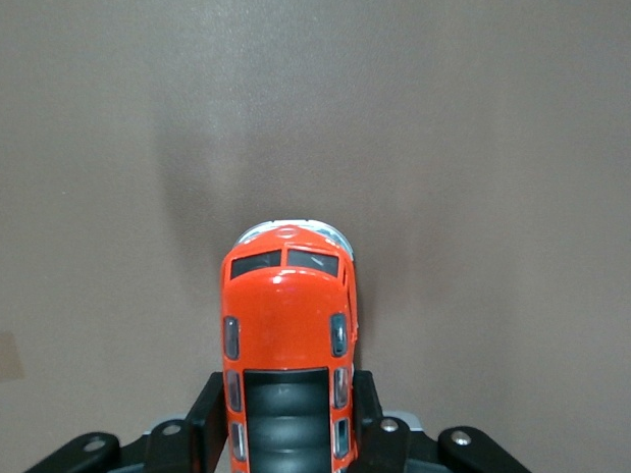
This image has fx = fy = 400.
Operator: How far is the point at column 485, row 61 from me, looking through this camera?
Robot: 15.2 cm from the camera.
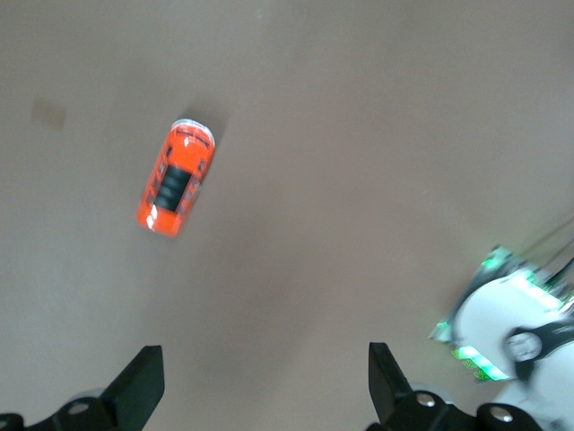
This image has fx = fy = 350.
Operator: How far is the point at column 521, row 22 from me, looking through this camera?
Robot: 44.1 cm from the camera.
